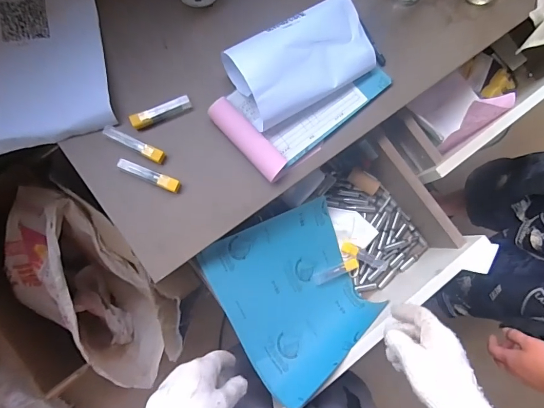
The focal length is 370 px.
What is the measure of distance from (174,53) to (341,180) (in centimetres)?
36.0

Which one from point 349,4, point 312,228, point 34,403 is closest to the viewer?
point 349,4

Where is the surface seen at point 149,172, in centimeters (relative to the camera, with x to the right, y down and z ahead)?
(-17.2, -4.5, 52.9)

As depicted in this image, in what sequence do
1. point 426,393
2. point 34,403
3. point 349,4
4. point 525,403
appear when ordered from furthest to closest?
point 525,403
point 34,403
point 349,4
point 426,393

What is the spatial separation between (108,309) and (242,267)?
50.4 centimetres

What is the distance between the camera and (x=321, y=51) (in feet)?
1.707

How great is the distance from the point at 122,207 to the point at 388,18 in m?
0.499

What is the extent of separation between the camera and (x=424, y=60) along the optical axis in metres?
0.556

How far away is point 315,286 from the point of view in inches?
25.01

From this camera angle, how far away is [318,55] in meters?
0.520

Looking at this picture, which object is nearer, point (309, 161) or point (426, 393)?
point (426, 393)

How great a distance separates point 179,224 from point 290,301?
0.220 m

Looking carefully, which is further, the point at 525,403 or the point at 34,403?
the point at 525,403

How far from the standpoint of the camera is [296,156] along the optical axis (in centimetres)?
54.1

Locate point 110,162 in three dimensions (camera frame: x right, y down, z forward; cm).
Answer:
(-22.6, -5.8, 53.0)

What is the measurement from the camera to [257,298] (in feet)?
1.932

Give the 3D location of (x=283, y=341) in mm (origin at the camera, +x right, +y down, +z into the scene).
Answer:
(19, 211, 576)

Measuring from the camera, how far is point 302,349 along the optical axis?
578mm

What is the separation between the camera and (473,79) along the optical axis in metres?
0.696

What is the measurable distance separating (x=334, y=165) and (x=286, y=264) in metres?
0.212

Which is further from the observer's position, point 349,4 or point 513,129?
point 513,129

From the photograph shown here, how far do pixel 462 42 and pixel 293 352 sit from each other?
0.551m

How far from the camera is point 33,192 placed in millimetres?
963
